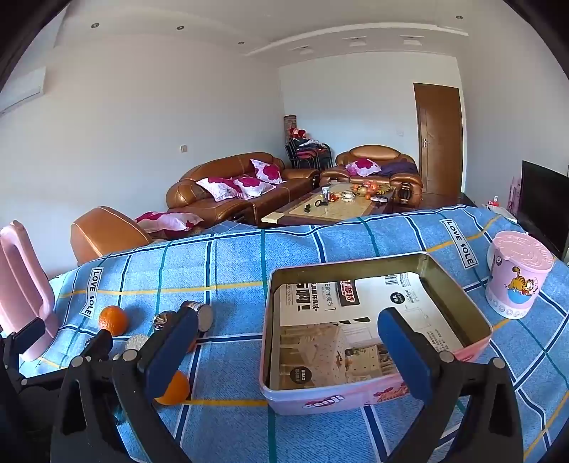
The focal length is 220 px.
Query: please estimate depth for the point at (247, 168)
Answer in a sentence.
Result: The point at (247, 168) lies at roughly 2.89 meters from the camera.
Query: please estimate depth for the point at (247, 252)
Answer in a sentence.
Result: The point at (247, 252) lies at roughly 0.30 meters from the camera.
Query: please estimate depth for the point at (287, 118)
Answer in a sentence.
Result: The point at (287, 118) lies at roughly 4.01 meters from the camera.
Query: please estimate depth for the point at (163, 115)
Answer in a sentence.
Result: The point at (163, 115) lies at roughly 1.93 meters from the camera.
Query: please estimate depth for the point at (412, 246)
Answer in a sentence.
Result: The point at (412, 246) lies at roughly 0.29 meters from the camera.
